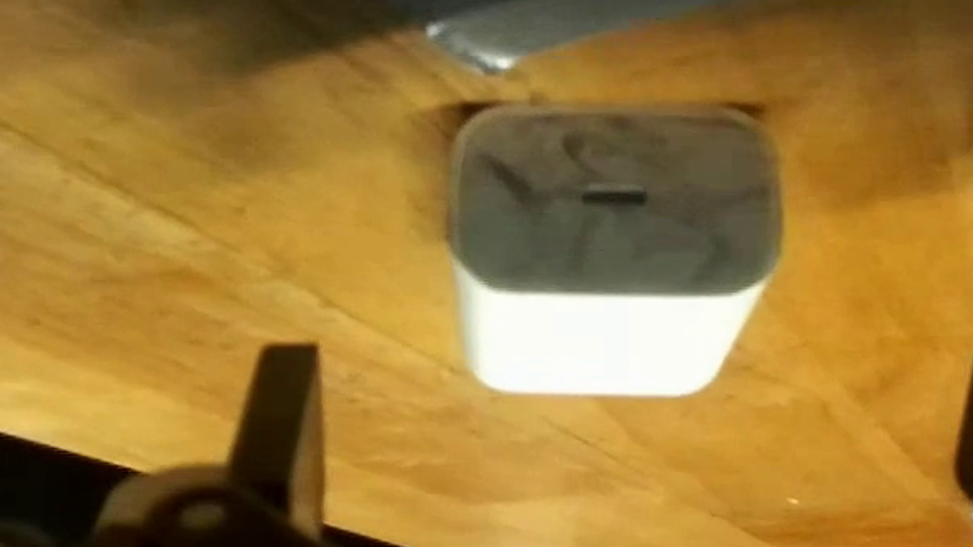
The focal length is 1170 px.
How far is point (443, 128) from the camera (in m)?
0.16
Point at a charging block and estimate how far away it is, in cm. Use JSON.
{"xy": [615, 253], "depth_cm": 14.5}
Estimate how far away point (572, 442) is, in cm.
32.0
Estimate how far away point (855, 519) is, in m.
0.40
